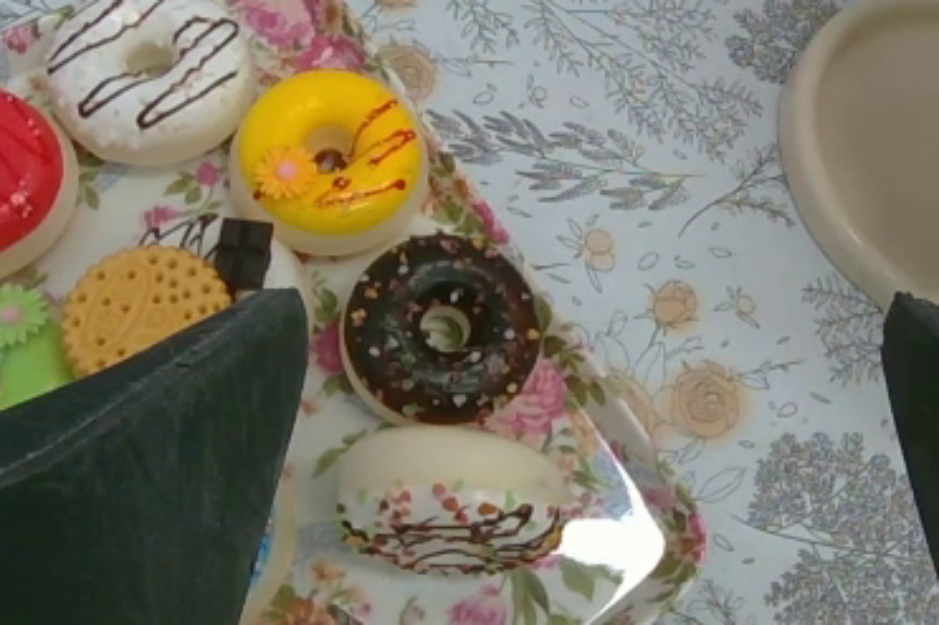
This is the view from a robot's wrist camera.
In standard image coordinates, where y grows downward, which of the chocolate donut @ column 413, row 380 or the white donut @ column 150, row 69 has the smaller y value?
the white donut
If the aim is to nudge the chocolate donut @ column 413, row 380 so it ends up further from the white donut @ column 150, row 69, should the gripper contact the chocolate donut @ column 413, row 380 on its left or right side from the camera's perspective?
left
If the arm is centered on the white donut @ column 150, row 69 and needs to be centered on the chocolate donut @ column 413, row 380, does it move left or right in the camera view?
right
